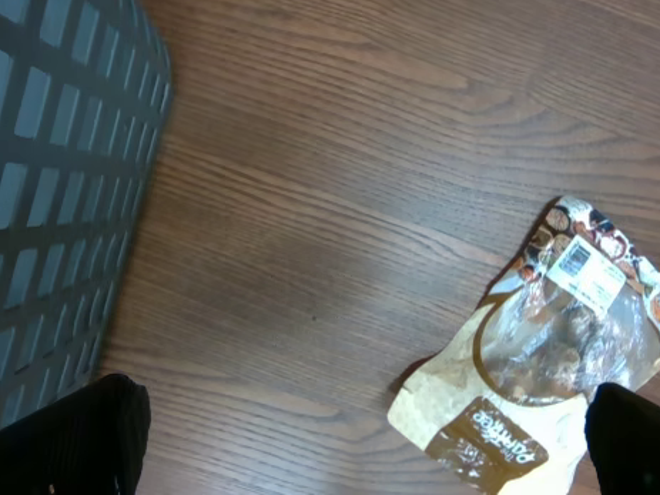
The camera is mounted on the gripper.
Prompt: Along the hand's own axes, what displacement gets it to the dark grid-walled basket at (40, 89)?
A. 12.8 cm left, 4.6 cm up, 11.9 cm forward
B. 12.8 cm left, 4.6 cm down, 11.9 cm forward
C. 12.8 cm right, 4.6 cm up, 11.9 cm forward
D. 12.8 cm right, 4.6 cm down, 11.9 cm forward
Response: A.

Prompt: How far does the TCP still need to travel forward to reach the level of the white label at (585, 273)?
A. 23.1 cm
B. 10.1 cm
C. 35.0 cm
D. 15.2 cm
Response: A.

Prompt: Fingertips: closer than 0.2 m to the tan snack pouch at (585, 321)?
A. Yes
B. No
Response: B.

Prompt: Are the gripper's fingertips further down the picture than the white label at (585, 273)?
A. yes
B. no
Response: A.

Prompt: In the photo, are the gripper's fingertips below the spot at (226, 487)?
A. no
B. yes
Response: A.

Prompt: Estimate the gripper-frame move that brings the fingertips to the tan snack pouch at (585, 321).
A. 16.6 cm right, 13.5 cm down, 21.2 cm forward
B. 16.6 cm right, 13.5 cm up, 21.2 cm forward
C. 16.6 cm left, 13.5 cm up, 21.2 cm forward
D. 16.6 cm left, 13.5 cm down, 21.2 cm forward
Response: A.

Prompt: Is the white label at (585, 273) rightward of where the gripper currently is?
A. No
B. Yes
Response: B.

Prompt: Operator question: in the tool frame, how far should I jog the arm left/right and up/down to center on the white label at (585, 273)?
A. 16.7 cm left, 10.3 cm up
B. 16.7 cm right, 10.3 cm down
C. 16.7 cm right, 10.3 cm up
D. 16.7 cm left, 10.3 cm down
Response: B.

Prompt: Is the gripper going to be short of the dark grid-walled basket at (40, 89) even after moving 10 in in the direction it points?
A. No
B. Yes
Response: A.

